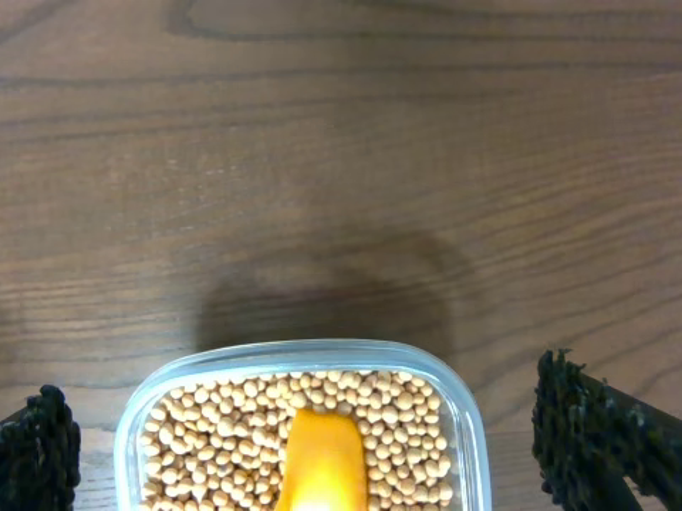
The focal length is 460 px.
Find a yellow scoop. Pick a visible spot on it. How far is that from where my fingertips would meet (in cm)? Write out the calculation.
Where the fingertips would meet: at (287, 422), depth ≈ 9.5 cm
Yellow scoop: at (326, 463), depth ≈ 19.0 cm
Forward = object depth − fingertip depth = 19.0 − 9.5 = 9.5 cm
Right of the fingertips ≈ 1.6 cm
Down from the fingertips ≈ 5.2 cm
Straight-line distance = √(forward² + right² + down²) = √(9.5² + 1.6² + 5.2²) = 10.9 cm
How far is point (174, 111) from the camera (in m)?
0.268
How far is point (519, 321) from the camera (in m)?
0.261
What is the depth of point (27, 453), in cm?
8.1
